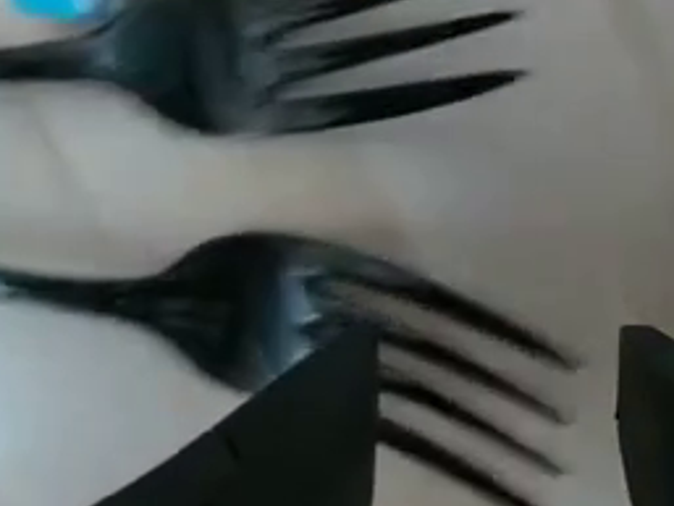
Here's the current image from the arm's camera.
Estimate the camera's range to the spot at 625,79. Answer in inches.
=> 4.1 inches
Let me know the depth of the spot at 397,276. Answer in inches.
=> 4.6 inches
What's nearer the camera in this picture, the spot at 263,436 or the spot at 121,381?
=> The spot at 263,436
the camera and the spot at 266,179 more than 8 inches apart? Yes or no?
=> No
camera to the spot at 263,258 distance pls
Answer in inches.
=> 4.9 inches
